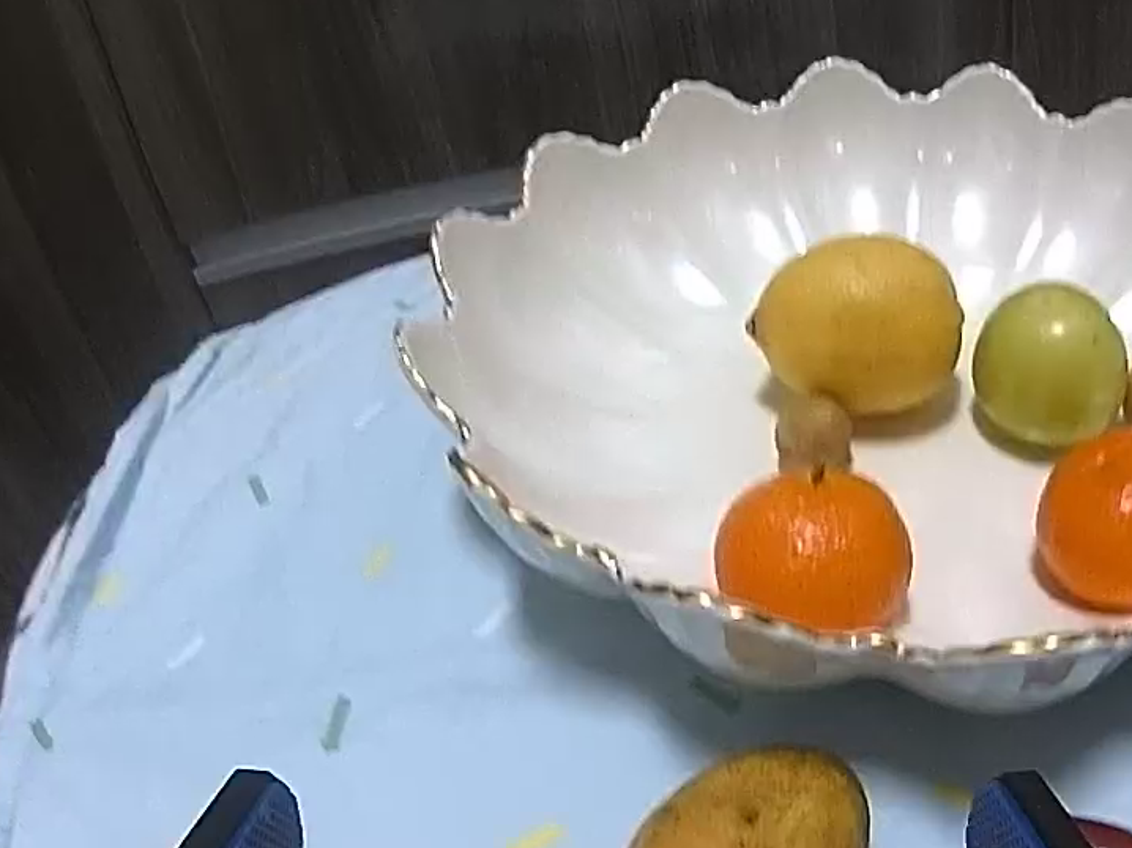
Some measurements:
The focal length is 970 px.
Would sliding the green fruit near column 1052, row 357 a little leftward in the image bring it nearer to the lemon near column 860, row 320?
=> Yes.
Where would the green fruit near column 1052, row 357 land, bottom or top, once the image is given a quarter-turn counterclockwise?
=> Top.
